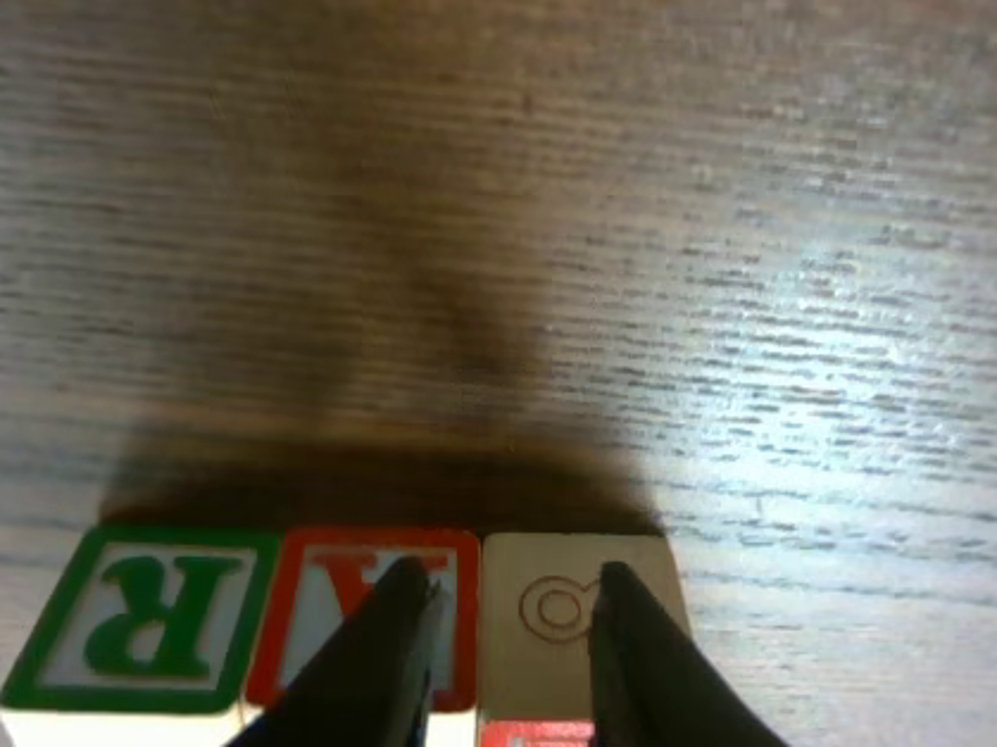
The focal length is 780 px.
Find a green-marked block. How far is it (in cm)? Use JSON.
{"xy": [129, 667], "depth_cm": 9.9}
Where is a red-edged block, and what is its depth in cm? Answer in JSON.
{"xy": [336, 557], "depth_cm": 11.4}
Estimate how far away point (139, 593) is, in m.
0.11
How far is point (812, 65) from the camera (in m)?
0.09
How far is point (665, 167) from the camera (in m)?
0.09
